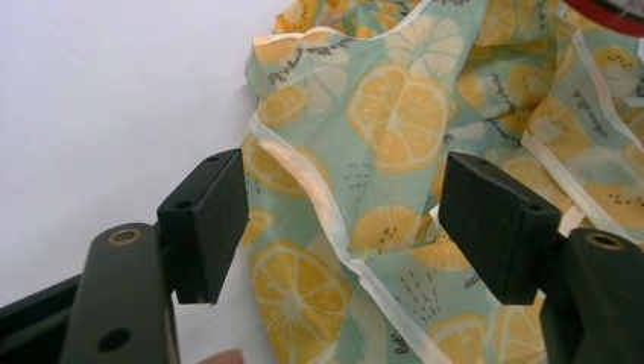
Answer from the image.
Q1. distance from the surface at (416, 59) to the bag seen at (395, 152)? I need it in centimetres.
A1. around 4.9 cm

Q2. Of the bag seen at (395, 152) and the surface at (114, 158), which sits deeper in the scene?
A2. the surface at (114, 158)

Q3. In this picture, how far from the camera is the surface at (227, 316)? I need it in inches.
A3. around 5.5 in

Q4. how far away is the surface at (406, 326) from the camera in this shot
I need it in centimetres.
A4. around 10.2 cm

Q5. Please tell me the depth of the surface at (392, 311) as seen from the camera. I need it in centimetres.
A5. around 10.3 cm

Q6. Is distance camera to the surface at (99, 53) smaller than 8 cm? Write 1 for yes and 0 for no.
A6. 0

